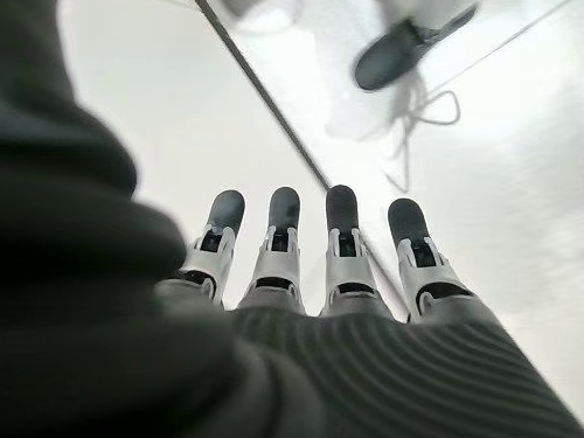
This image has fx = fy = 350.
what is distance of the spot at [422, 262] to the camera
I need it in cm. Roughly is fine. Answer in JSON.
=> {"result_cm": 10}
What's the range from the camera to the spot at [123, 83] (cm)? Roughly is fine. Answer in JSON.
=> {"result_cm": 32}
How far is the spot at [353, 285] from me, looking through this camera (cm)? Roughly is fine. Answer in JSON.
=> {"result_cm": 10}
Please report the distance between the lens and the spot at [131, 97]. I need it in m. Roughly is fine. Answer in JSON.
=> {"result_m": 0.32}
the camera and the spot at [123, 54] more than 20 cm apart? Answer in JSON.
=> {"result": true}
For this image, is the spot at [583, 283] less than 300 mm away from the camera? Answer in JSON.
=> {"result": false}
